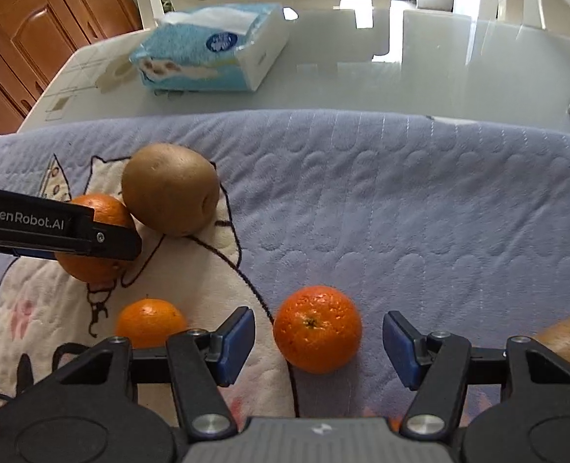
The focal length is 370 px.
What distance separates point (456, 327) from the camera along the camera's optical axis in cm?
16.6

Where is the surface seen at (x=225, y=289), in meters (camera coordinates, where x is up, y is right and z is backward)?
(-0.033, -0.034, -0.204)

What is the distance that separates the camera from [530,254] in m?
0.170

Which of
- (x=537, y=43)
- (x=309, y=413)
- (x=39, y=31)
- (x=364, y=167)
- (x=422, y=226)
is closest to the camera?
(x=309, y=413)

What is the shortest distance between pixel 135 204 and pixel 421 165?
0.567ft

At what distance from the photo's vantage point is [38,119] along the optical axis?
0.407 meters

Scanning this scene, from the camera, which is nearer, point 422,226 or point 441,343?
point 441,343

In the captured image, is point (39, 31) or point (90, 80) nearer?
point (90, 80)

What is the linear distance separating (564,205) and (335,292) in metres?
0.155

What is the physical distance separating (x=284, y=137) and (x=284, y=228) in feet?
0.211

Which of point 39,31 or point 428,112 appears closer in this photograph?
point 428,112

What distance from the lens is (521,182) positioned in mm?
186

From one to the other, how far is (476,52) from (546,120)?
102mm

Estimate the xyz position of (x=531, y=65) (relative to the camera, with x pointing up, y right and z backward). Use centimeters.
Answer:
(16.2, 23.4, -26.7)

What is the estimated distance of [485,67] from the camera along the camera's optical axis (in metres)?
0.275

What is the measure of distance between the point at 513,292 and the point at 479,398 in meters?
0.060

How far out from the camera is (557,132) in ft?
0.621

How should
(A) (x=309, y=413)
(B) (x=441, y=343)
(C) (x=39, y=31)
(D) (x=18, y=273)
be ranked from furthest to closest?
(C) (x=39, y=31) > (D) (x=18, y=273) > (A) (x=309, y=413) > (B) (x=441, y=343)

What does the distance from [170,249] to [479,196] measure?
7.53 inches

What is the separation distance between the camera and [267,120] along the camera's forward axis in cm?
24.7

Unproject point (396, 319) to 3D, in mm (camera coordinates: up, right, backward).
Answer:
(-30, 37, -116)

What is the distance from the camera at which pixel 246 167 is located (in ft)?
0.777

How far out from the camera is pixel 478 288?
172 mm
